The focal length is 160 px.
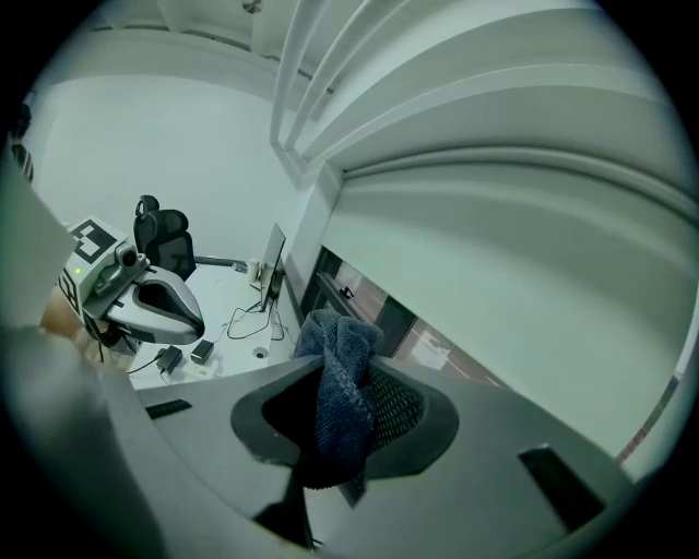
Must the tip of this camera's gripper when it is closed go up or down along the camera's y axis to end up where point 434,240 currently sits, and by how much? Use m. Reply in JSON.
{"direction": "up", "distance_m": 0.177}

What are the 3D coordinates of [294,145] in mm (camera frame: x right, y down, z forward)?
(-603, -1459, 1498)

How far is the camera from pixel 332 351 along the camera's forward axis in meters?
0.10

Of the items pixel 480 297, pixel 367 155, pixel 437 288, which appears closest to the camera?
pixel 480 297

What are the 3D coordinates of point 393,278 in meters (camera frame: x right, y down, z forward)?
(0.178, 0.008, 0.637)

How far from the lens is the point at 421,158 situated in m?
0.58

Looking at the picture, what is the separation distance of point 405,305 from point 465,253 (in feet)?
0.85

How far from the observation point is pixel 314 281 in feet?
4.80

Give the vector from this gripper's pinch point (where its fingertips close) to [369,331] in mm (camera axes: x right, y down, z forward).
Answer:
(21, -16, 2)

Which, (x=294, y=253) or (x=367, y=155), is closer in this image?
(x=367, y=155)

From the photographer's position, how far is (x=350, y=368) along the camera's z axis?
0.306 feet

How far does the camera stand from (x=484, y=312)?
35.1cm

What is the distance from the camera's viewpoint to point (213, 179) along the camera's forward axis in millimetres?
1317

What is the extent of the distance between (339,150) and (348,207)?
1.277 feet

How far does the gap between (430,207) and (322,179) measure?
93.9 cm

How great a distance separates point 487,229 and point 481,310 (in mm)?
227

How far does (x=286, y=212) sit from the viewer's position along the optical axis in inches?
71.94

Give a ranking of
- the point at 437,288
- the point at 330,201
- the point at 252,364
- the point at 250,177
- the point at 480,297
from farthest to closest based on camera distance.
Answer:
the point at 250,177 → the point at 330,201 → the point at 252,364 → the point at 437,288 → the point at 480,297

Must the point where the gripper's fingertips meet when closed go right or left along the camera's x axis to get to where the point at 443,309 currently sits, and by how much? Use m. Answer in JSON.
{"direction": "right", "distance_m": 0.290}

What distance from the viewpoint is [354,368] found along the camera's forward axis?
0.307 ft

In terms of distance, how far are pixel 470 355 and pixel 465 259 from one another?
26.8 centimetres

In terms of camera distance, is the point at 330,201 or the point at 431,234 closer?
the point at 431,234

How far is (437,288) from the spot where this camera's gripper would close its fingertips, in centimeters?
46.8

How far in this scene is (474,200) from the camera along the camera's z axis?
416mm

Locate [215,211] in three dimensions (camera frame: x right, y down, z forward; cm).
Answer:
(-145.9, -72.3, 145.2)

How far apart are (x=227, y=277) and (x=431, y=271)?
4.177 ft
